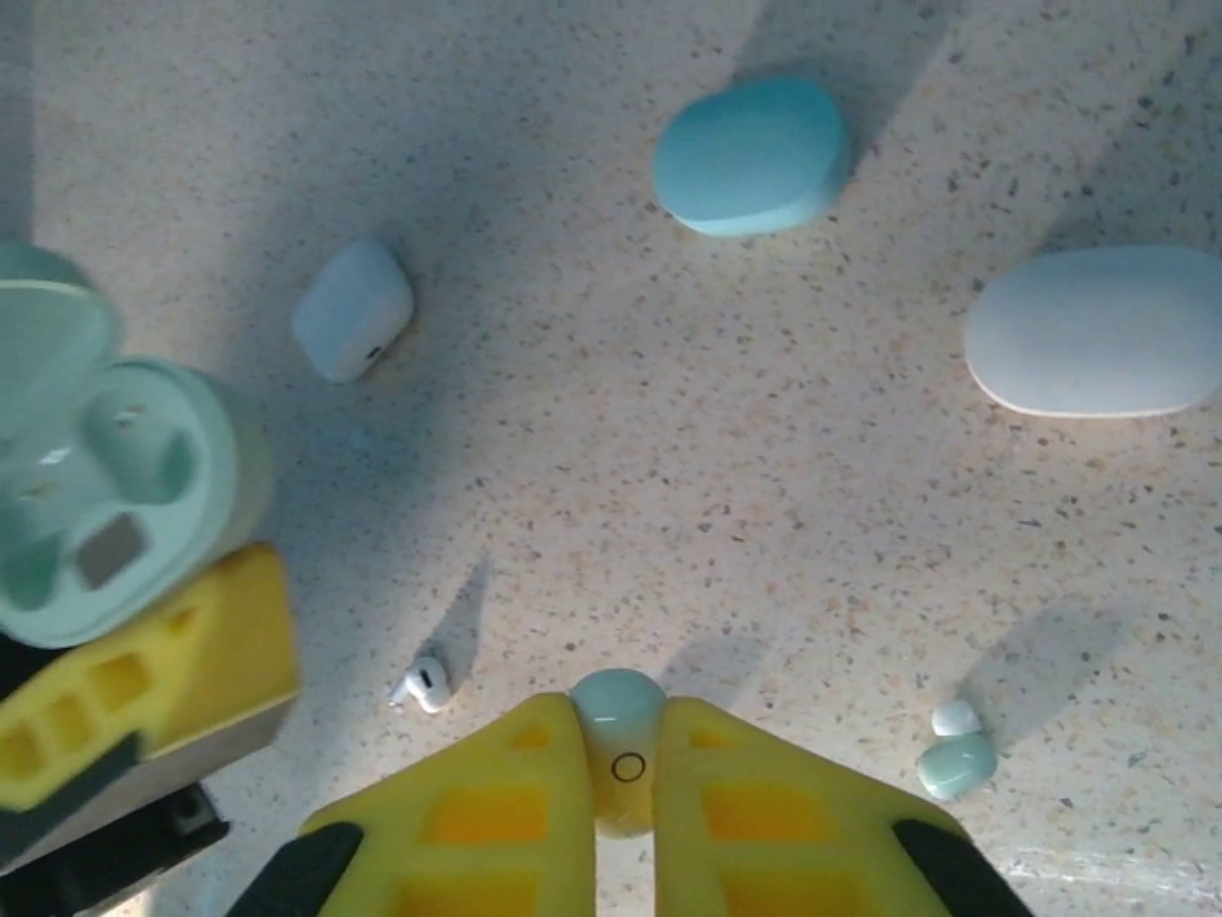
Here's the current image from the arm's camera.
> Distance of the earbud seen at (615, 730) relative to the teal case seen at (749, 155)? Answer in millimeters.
About 183 millimeters, straight-line.
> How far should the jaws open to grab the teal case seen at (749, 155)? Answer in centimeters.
That'd be about 5.9 centimeters.
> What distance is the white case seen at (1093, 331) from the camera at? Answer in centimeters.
It's about 17.7 centimeters away.
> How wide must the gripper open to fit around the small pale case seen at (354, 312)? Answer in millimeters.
Best guess: 59 millimeters.
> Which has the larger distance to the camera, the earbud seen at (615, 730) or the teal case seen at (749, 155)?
The farther one is the teal case.
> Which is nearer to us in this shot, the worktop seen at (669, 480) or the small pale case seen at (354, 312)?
Closer: the worktop
